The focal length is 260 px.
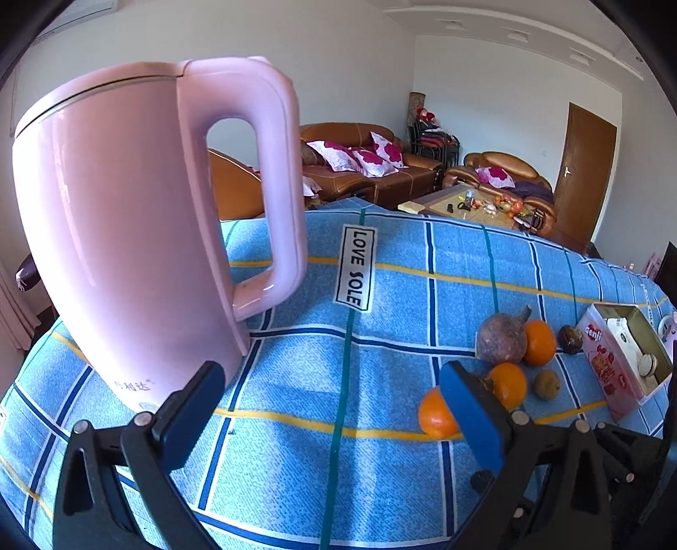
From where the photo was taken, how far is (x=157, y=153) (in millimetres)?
85

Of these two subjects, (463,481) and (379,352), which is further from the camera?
(379,352)

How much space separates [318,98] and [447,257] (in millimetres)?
2785

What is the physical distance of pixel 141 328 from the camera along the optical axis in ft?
0.360

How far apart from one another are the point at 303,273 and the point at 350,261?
0.093 meters

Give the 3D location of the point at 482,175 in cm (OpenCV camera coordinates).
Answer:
(193.0, -144.4, 265.3)

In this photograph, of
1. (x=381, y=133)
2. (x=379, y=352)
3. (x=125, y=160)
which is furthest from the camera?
(x=381, y=133)

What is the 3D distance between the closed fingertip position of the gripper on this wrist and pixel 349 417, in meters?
0.059

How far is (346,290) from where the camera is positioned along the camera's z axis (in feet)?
0.802

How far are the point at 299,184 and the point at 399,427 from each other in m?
0.165

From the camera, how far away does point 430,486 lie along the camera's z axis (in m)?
0.117

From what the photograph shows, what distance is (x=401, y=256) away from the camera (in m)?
0.256

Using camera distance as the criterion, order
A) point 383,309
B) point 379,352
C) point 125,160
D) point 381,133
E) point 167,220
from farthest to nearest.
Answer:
point 381,133 → point 383,309 → point 379,352 → point 167,220 → point 125,160

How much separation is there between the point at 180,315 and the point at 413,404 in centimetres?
16.4

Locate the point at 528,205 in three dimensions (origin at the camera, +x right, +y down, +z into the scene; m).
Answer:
(2.336, -0.993, 2.285)

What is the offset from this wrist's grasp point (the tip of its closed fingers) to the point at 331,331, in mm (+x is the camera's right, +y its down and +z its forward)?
(1, -1, 77)

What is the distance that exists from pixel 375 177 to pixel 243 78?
2265 mm

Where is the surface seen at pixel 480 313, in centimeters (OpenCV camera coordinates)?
(15.2, 2.5, 23.1)

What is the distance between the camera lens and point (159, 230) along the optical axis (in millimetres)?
103

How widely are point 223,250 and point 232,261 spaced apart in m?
0.123

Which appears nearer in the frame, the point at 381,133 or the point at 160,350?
the point at 160,350

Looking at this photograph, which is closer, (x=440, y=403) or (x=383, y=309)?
(x=440, y=403)

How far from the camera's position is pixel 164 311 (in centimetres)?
11.9

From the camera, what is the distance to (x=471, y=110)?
2.852 metres

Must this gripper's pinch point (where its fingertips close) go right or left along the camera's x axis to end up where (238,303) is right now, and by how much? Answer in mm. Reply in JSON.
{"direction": "left", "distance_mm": 65}

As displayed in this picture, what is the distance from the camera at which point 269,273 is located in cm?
17.3

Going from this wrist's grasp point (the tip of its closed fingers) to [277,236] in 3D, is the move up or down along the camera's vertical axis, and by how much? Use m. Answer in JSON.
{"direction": "up", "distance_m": 0.066}
